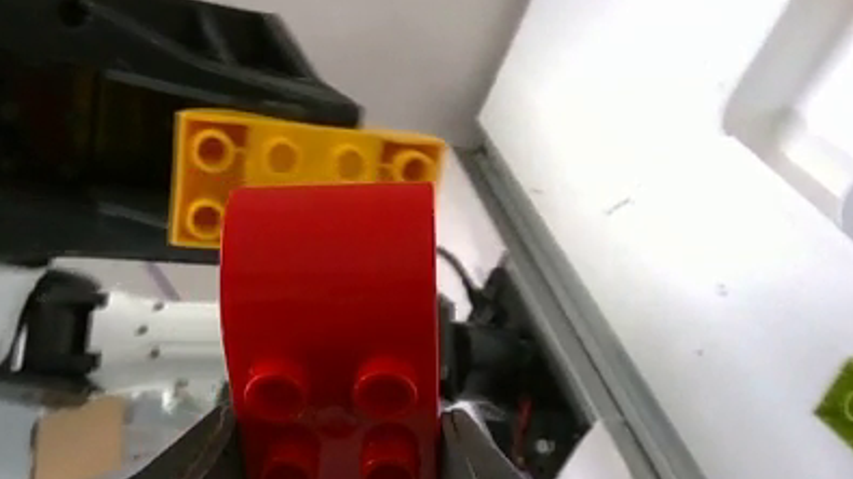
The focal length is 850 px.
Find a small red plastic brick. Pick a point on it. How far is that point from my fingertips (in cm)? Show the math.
Where the fingertips would meet: pixel (344, 422), depth ≈ 14.9 cm
Small red plastic brick: pixel (327, 266), depth ≈ 12.1 cm
Ahead = object depth - fingertip depth = 12.1 - 14.9 = -2.8 cm
Right of the fingertips ≈ -0.1 cm
Down from the fingertips ≈ -2.6 cm
Total distance = sqrt(ahead^2 + right^2 + down^2) = sqrt((-2.8)^2 + (-0.1)^2 + (-2.6)^2) = 3.8 cm
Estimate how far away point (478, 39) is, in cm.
81.0
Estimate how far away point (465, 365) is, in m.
0.64
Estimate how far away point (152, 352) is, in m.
0.59
